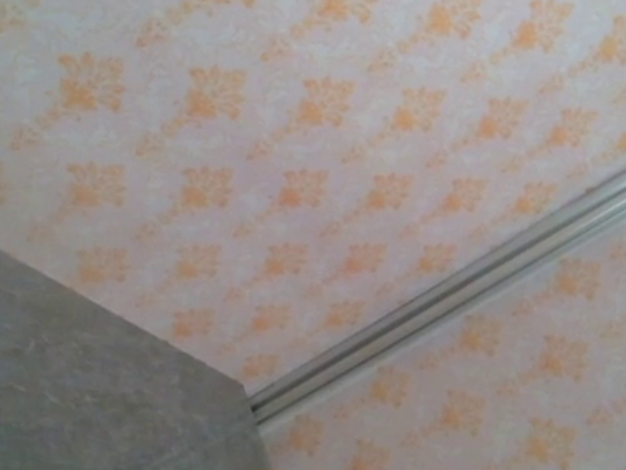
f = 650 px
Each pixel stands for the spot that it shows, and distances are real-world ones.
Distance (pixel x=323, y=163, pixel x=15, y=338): 30.3 centimetres
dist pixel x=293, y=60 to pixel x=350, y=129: 9.6 centimetres
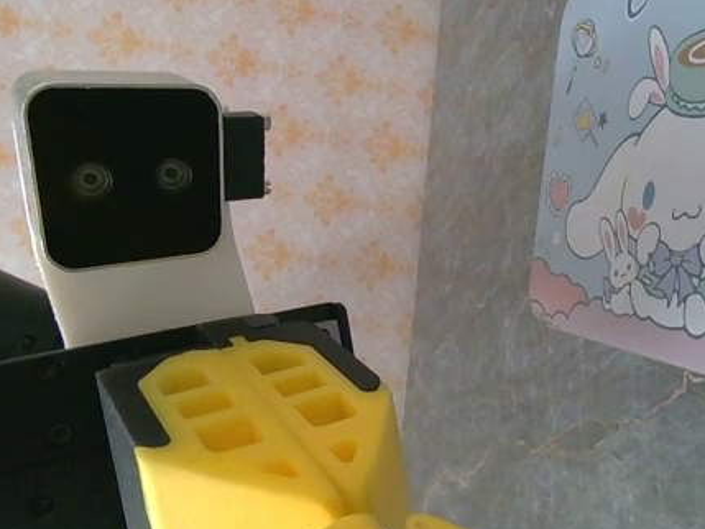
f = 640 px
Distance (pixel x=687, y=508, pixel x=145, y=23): 71.1 centimetres
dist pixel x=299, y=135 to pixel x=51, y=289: 62.9 centimetres
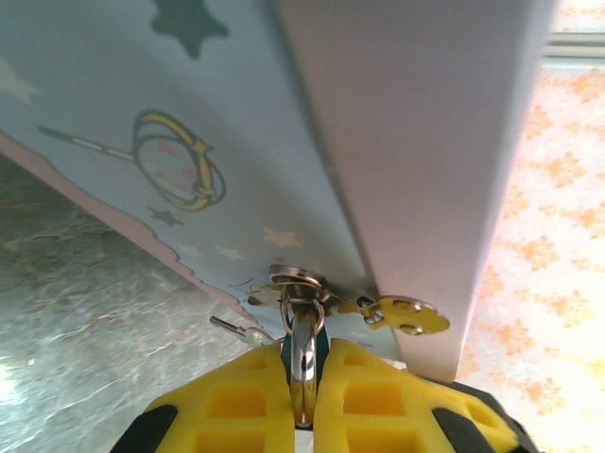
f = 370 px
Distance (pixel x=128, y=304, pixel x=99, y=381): 2.7 centimetres
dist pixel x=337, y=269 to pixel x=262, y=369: 2.7 centimetres
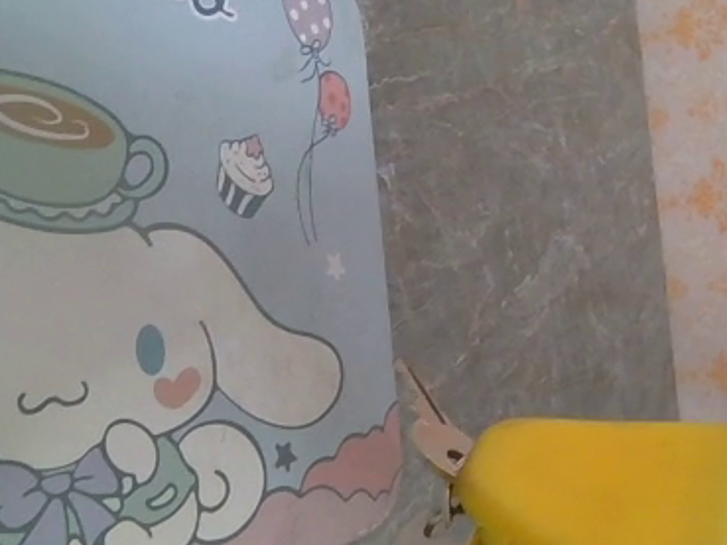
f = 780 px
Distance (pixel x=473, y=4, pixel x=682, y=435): 32.8 centimetres
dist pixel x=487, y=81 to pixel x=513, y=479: 31.9 centimetres
